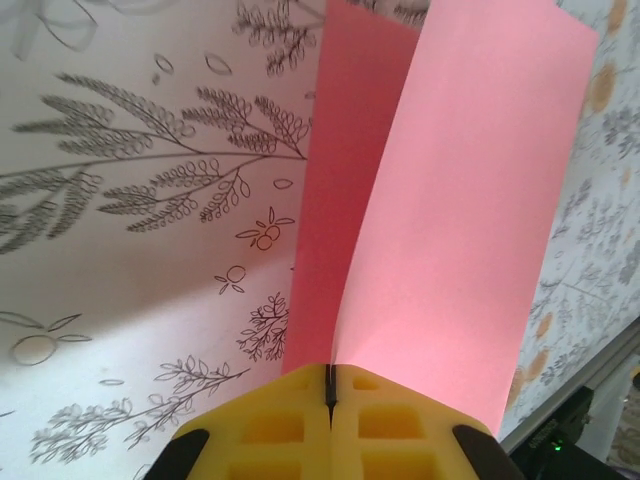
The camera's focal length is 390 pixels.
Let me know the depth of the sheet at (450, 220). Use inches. The sheet at (450, 220) sits about 4.6 in away.
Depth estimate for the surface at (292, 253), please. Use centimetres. Close to 12.8 cm.
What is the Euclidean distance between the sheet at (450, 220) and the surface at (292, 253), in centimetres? My estimate is 5.1 cm.
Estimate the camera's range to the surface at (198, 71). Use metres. 0.095 m.
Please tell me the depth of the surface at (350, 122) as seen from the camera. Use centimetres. The surface at (350, 122) sits about 12.7 cm away.
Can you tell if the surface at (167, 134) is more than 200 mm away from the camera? no
